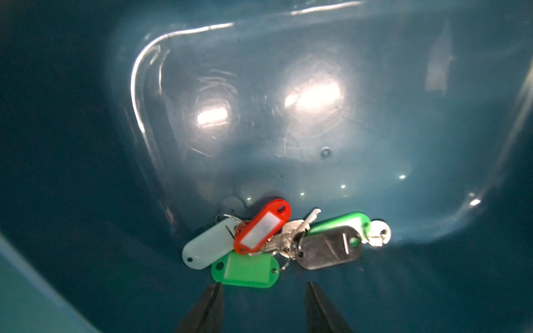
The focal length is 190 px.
Input: The red-tagged key relative to the end effector axis, up/down, as seen from the wrist camera, in cm? Use signs: + is down.
Output: -0.4
Input: How far must I translate sideways so my jaws align with the red-tagged key, in cm? Positive means right.
Output: 0.6
Input: How far must you still advance to be level with the red-tagged key, in cm?
Output: 4.3
